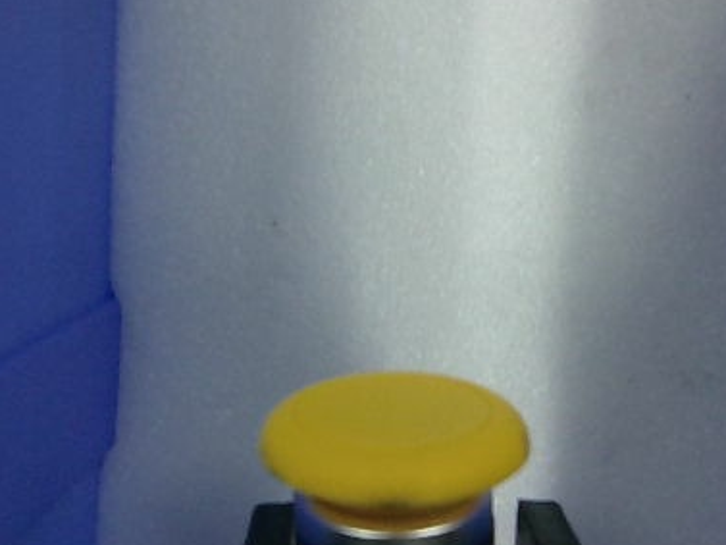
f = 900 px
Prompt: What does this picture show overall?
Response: A rounded yellow cap on a dark blue body with a shiny metallic rim sits between two dark tips, in front of a pale surface with a blue panel on the left.

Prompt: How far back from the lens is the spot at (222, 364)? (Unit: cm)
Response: 19.3

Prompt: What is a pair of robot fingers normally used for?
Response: They are used to grasp and hold objects.

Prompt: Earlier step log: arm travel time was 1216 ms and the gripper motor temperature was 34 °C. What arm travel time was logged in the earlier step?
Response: The logged arm travel time was 1216 ms.

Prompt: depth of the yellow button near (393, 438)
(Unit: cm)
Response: 14.2

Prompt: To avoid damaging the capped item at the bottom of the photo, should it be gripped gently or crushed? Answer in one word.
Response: Gently

